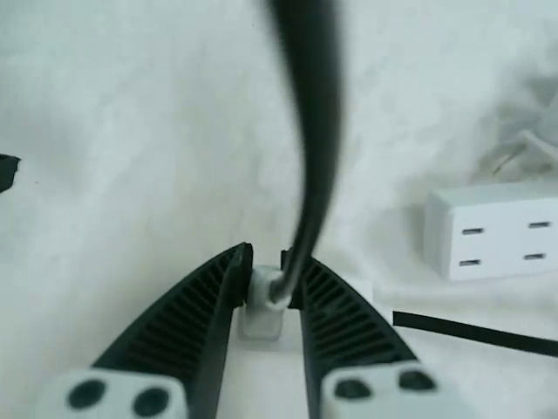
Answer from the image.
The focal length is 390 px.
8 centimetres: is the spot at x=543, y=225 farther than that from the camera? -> yes
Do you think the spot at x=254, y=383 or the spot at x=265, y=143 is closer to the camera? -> spot at x=254, y=383
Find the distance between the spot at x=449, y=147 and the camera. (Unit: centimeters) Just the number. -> 17.0
